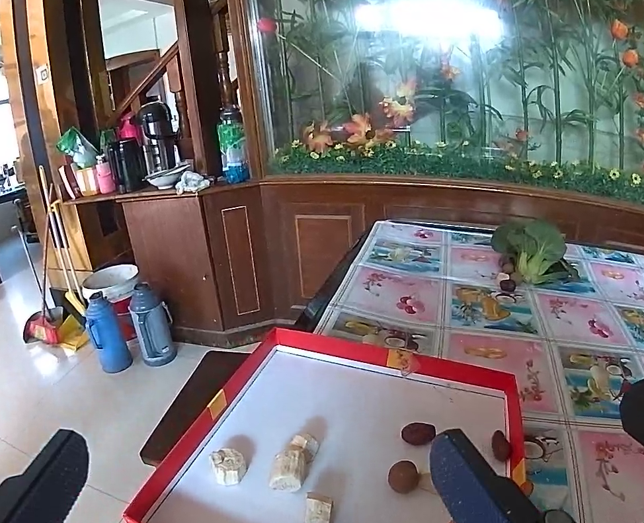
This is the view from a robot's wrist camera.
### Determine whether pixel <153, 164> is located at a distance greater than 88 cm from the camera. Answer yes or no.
yes

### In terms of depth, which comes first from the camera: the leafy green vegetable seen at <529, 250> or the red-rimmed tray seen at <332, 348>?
the red-rimmed tray

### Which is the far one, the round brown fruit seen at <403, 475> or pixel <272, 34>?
pixel <272, 34>

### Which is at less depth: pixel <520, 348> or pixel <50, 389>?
pixel <520, 348>

